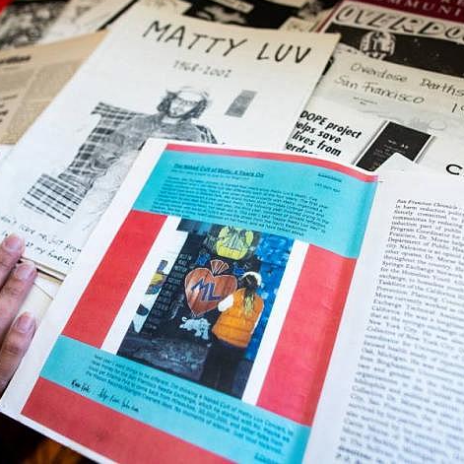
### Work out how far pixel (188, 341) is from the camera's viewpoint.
About 0.303 m

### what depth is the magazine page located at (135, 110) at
About 0.410 m

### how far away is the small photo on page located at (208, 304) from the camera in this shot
About 0.311 m

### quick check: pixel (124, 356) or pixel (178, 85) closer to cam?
Pixel (124, 356)

